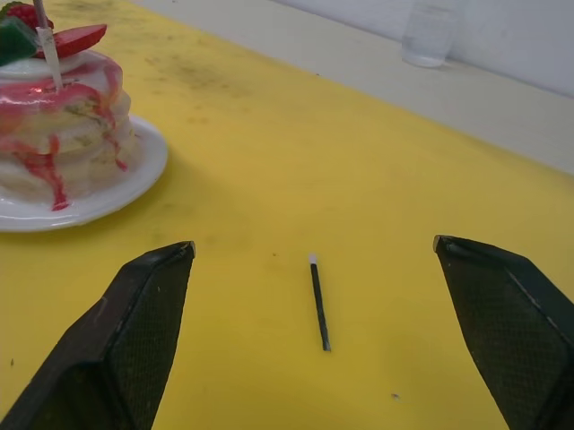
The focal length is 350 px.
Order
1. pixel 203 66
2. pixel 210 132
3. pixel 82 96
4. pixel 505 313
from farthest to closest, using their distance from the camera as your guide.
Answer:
pixel 203 66
pixel 210 132
pixel 82 96
pixel 505 313

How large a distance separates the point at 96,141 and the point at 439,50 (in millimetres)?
504

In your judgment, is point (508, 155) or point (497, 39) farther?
point (497, 39)

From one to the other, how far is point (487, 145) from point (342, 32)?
359mm

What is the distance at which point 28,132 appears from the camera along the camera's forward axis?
6.46 inches

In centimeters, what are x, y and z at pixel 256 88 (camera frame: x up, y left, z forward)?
(12.9, 3.0, 36.6)

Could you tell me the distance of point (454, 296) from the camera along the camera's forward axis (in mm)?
95

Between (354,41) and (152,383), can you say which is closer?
(152,383)

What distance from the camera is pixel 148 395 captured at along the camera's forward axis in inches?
2.79

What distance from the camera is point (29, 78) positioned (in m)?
0.161

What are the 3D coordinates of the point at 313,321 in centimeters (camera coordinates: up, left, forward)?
(-5.5, -1.4, 17.5)

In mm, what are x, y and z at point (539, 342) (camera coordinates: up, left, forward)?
(-24, -46, 63)

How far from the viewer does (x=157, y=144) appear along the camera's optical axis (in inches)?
8.85

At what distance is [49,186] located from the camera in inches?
7.09

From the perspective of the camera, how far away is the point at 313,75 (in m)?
0.411

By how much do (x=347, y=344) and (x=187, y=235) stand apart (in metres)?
0.109

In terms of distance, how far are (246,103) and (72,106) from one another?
0.625ft

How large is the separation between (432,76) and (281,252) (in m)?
0.423

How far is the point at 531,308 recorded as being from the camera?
2.56 inches

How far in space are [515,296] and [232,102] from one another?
12.08 inches

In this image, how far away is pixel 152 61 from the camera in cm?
37.6

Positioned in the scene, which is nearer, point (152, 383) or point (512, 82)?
point (152, 383)

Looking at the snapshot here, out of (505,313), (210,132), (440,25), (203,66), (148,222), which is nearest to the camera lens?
(505,313)
